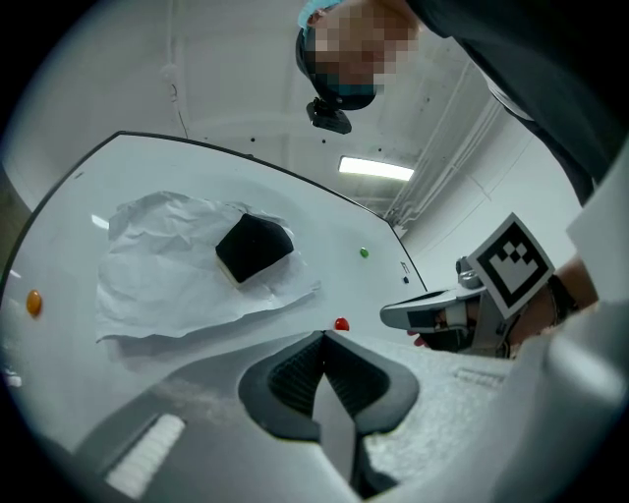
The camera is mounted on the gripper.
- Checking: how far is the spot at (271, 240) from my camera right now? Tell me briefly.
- Relative to the camera, the spot at (271, 240) sits at a depth of 208 mm.
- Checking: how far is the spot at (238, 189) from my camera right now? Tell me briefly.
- Relative to the camera, the spot at (238, 189) sits at a depth of 283 mm.
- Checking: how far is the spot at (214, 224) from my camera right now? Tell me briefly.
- Relative to the camera, the spot at (214, 224) sits at a depth of 201 mm.
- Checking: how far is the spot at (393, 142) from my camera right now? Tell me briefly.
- Relative to the camera, the spot at (393, 142) sits at a depth of 2186 mm.
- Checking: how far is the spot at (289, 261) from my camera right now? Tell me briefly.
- Relative to the camera, the spot at (289, 261) sits at a depth of 252 mm.
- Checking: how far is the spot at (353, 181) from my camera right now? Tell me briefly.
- Relative to the camera, the spot at (353, 181) sits at a depth of 2721 mm.
